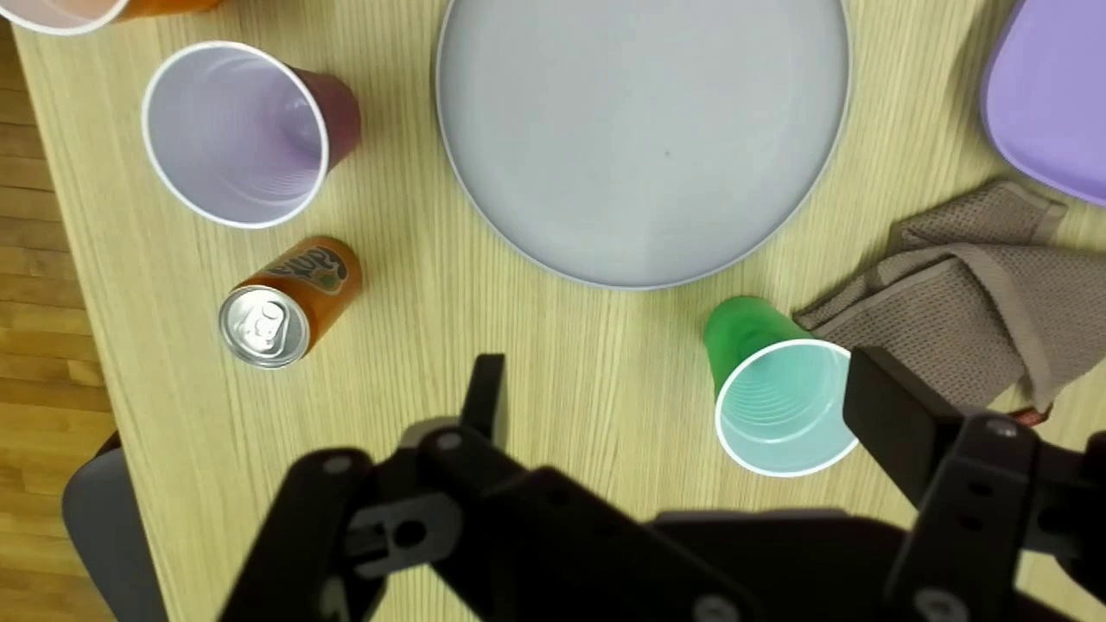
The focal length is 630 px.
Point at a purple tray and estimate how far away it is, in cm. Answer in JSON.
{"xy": [1049, 95], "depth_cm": 41.4}
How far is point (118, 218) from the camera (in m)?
0.46
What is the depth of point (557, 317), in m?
0.48
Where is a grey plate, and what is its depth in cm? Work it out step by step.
Position in the image: (643, 146)
Edges: (444, 145), (835, 145)
Size in the image = 835 - 444 = 391 px
Physical size ≈ 26.2 cm
Depth = focal length × physical size / size in the image = 630 × 26.2 / 391 = 42.2 cm
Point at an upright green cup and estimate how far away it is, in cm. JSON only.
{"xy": [735, 345], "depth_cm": 39.6}
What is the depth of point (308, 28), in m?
0.41
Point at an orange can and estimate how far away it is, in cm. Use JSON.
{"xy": [320, 285], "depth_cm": 40.0}
